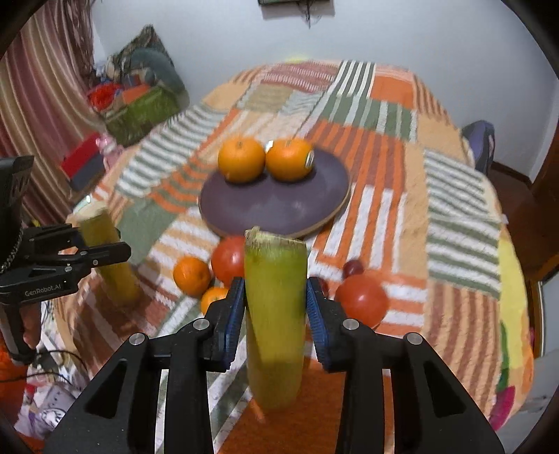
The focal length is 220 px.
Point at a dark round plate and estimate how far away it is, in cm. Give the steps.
Pixel: (276, 206)
Opposite edges: (202, 217), (349, 182)
Size in the image = sqrt((349 - 202)^2 + (217 - 182)^2) = 151 px
True size: about 17.9 cm
Depth = focal length * true size / size in the image = 220 * 17.9 / 151 = 26.1 cm
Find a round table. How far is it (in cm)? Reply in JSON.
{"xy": [454, 195], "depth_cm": 22.3}
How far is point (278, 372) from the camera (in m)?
0.10
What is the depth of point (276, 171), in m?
0.27
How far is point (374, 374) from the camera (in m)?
0.05
